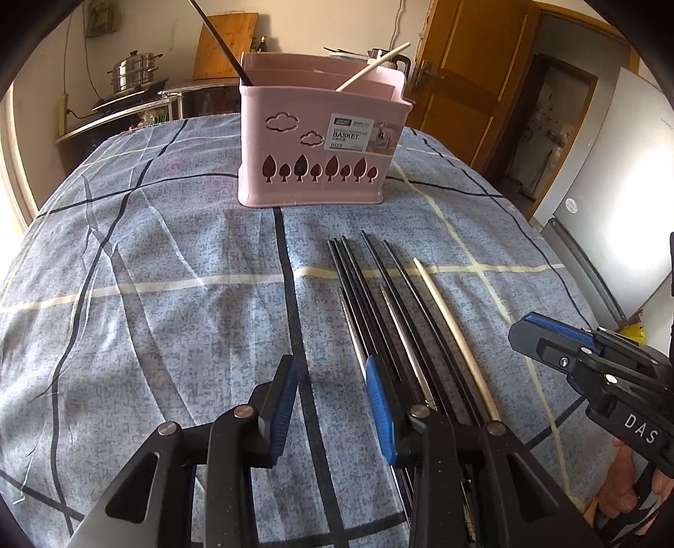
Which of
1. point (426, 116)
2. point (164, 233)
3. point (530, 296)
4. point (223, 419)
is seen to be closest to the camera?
point (223, 419)

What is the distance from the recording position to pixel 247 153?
0.602 ft

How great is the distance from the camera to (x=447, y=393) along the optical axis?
14.0 centimetres

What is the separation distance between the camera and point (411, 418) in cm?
7.5

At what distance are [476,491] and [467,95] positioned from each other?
1.77 metres

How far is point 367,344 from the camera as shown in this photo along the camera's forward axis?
151mm

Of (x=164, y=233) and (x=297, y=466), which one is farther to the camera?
(x=164, y=233)

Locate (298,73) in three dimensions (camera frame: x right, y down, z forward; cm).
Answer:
(-3.1, -19.4, 16.4)

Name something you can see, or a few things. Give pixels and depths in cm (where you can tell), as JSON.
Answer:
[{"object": "pink basket", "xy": [320, 167], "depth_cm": 21.3}, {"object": "steamer pot", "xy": [133, 69]}, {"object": "fridge", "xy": [610, 190]}]

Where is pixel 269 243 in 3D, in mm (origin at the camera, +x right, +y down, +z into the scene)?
(-49, -39, 190)

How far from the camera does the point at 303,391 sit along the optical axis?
12.7 centimetres

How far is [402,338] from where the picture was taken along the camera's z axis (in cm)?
15.7

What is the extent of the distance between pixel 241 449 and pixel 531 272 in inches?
12.62

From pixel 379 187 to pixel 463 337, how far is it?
169 mm

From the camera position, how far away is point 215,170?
0.25m

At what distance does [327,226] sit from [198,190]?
0.14 meters

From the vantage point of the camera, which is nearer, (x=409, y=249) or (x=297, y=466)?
(x=297, y=466)

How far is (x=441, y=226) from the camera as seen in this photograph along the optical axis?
0.806ft
